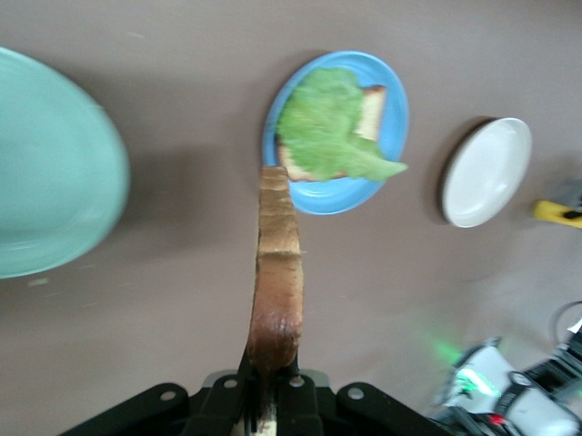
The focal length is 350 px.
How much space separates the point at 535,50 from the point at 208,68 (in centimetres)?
51.6

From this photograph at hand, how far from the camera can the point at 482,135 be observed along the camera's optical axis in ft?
1.845

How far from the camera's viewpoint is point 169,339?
47.7cm

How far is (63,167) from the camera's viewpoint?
32.4cm

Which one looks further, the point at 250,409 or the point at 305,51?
the point at 305,51

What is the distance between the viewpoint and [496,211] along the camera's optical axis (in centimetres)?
66.0

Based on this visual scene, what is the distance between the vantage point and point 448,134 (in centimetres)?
54.4

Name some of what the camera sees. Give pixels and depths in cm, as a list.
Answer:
- held slice (275,273): 13.5 cm
- lettuce (327,127): 38.7 cm
- blue plate (393,136): 47.3 cm

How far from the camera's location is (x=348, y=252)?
0.561m

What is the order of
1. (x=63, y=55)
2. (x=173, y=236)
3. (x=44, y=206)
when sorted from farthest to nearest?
(x=173, y=236) > (x=44, y=206) > (x=63, y=55)

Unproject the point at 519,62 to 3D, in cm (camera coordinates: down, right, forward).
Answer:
(-24.9, 35.1, 54.3)

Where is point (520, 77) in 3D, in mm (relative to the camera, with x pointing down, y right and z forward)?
(-231, 363, 559)

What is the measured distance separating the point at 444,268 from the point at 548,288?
556 millimetres

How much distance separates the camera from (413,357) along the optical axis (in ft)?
2.729

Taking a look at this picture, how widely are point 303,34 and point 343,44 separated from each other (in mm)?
53

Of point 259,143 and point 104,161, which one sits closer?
point 104,161

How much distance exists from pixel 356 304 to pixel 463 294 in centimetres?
32.4

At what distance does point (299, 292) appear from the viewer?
0.438 ft
